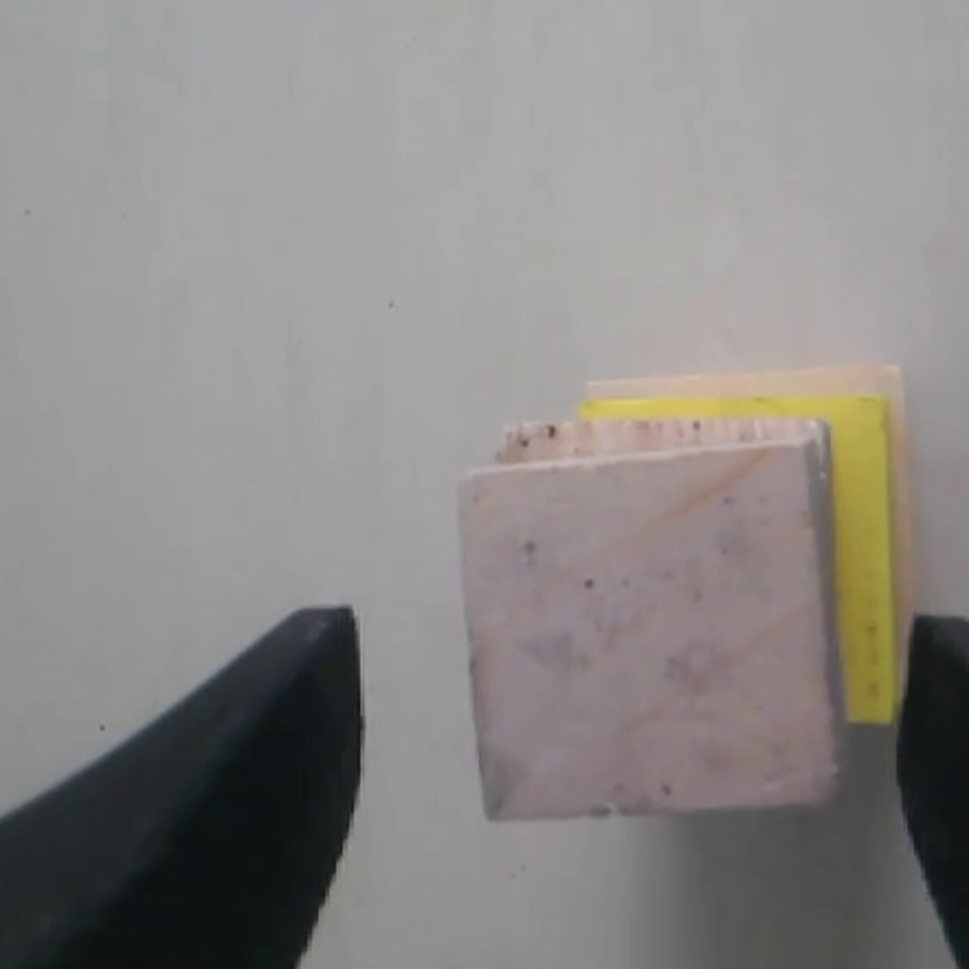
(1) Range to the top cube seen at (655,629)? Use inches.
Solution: 4.7 in
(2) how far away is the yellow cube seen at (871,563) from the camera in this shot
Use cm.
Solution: 20.0 cm
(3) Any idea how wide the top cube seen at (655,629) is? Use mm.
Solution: 41 mm
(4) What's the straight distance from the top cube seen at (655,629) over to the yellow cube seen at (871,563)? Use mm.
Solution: 91 mm
